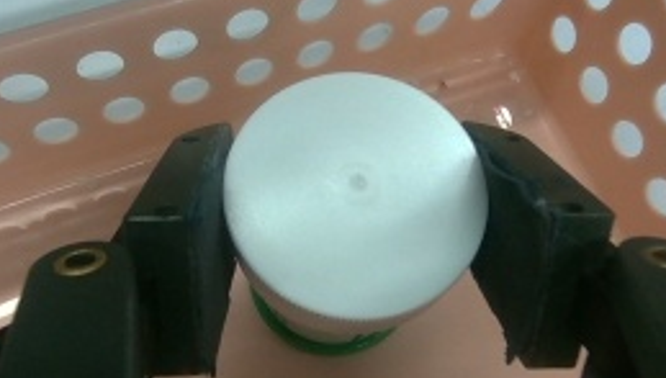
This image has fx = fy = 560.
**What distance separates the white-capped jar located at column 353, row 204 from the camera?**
78 millimetres.

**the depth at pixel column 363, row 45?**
134 millimetres.

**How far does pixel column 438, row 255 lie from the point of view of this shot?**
76 millimetres.

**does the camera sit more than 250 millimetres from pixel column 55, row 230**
No.

